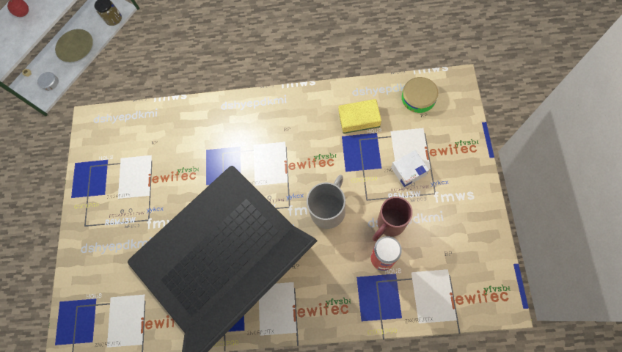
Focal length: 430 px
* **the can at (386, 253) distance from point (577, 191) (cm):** 72.3
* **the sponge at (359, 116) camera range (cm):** 103.2
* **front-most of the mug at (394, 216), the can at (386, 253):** can
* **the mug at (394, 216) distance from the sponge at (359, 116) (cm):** 25.3
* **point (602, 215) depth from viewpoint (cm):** 110.6
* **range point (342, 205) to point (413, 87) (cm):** 33.9
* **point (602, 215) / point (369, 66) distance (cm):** 112.6
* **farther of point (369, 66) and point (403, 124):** point (369, 66)
